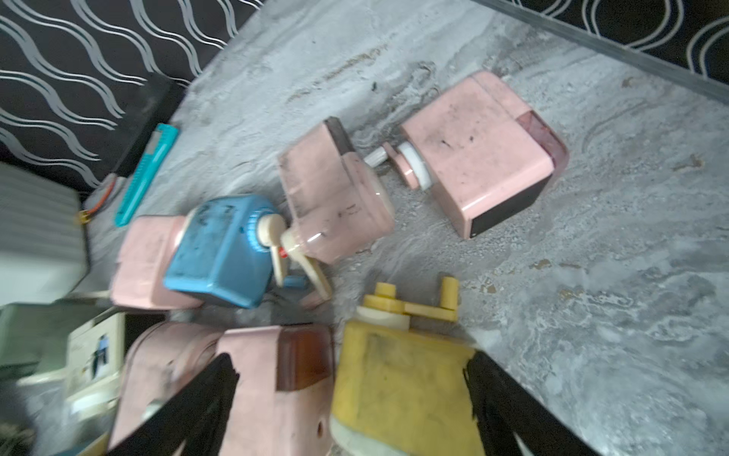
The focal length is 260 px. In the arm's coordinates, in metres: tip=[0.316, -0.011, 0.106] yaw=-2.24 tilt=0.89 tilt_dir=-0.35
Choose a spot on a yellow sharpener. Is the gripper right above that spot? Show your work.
Yellow sharpener: at (403, 375)
Spot straight below the gripper: (388, 358)
Gap right in the image ≈ 0.007 m
Gap up in the image ≈ -0.007 m
Image right, in the arm's axes = (cos(yaw), sin(yaw)) = (cos(-2.24), sin(-2.24)) = (-0.620, -0.784)
Image up, in the arm's axes = (-sin(yaw), cos(yaw)) = (0.784, -0.620)
Move = gap right × image right + gap up × image up = 0.007 × (-0.620, -0.784) + (-0.007) × (0.784, -0.620) = (-0.010, -0.001) m
Target = tip + move = (0.316, -0.011) + (-0.010, -0.001) = (0.306, -0.012) m
Distance to move = √((-0.010)² + (-0.001)²) = 0.010 m
Lined up (within 0.02 m)? 0.010 < 0.02, so yes
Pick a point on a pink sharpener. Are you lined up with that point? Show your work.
Pink sharpener: at (276, 394)
Spot straight below the gripper: (388, 358)
Gap right in the image ≈ -0.066 m
Gap up in the image ≈ -0.019 m
Image right, in the arm's axes = (cos(yaw), sin(yaw)) = (cos(-2.24), sin(-2.24)) = (-0.620, -0.784)
Image up, in the arm's axes = (-sin(yaw), cos(yaw)) = (0.784, -0.620)
Move = gap right × image right + gap up × image up = -0.066 × (-0.620, -0.784) + (-0.019) × (0.784, -0.620) = (0.026, 0.064) m
Target = tip + move = (0.316, -0.011) + (0.026, 0.064) = (0.342, 0.053) m
Distance to move = √(0.026² + 0.064²) = 0.069 m
Lined up (within 0.02 m)? 0.069 ≥ 0.02, so no
